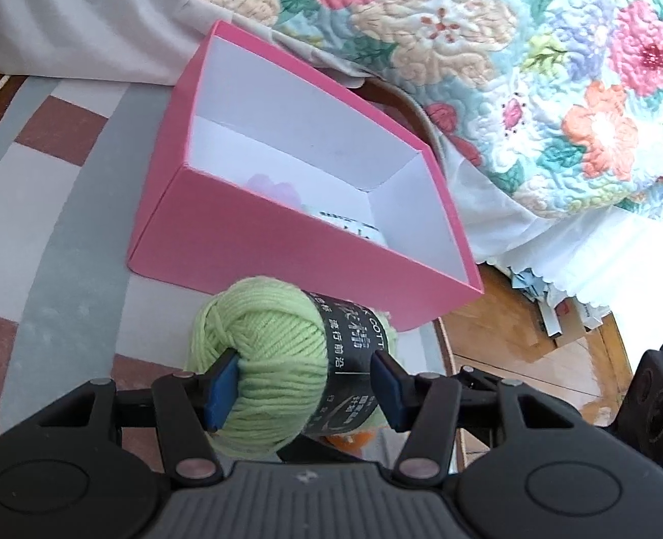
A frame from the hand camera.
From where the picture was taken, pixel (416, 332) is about 0.43m away.
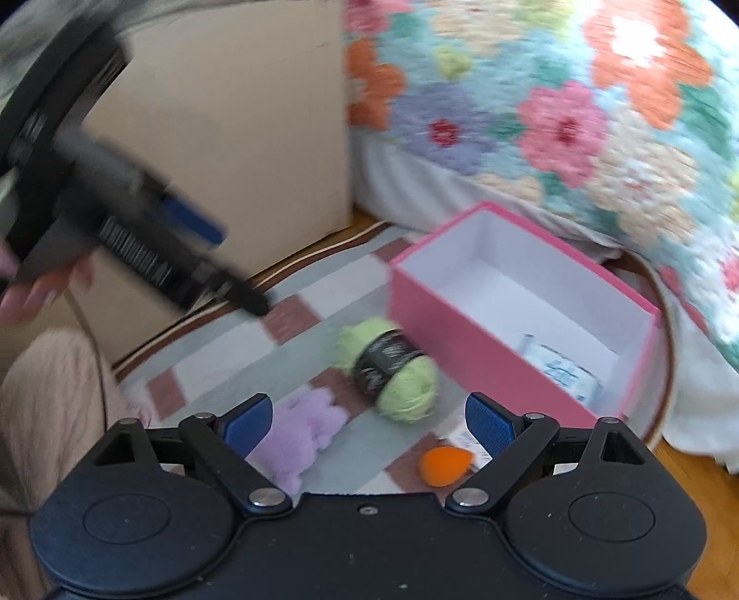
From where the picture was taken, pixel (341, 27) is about 0.33m away.
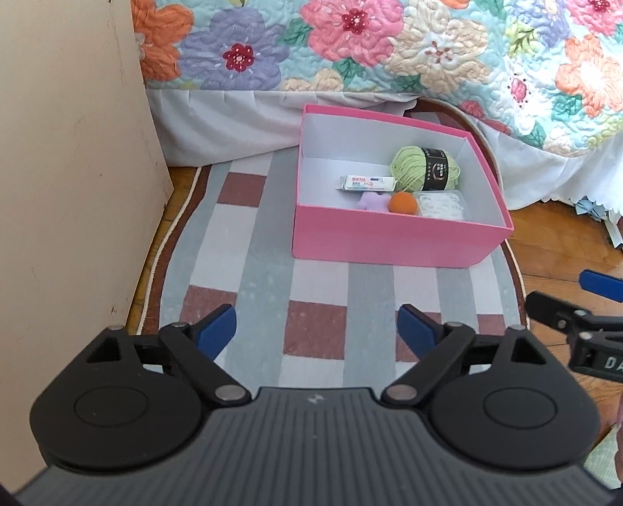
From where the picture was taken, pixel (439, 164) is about 0.41m away.
